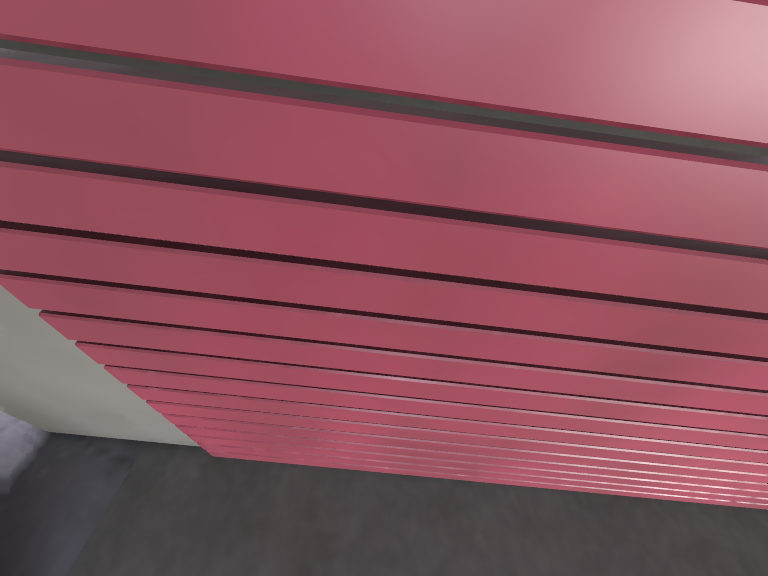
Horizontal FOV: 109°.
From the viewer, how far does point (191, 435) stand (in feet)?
2.976

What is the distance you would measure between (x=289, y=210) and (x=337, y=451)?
35.55 inches

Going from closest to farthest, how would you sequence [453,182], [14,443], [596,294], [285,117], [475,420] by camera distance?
[285,117] < [453,182] < [596,294] < [475,420] < [14,443]

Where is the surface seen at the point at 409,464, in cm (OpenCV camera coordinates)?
(9.3, 64.1, 99.5)

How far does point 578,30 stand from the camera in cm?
18.4

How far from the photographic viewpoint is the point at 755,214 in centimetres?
26.6

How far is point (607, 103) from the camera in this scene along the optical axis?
0.694 ft

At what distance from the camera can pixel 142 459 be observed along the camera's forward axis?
109.5 centimetres

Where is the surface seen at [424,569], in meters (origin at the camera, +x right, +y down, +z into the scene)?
(0.142, 0.987, 0.961)

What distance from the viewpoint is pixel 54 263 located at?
0.372 metres

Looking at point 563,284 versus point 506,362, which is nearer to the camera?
point 563,284

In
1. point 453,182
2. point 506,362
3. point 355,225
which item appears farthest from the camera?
point 506,362

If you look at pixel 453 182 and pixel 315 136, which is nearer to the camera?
pixel 315 136

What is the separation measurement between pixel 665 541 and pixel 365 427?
136.9cm

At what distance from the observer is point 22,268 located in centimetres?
38.3

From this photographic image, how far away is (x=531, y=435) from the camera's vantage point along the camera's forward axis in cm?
71.7

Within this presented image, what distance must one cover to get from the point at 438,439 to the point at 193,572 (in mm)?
934

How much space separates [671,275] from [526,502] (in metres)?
1.233

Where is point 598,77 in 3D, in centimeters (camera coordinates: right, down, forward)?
(15.7, -15.4, 20.1)

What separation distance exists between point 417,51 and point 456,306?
0.925ft

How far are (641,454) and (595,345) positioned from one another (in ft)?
2.103

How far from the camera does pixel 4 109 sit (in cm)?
24.0

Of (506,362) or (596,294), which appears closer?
(596,294)
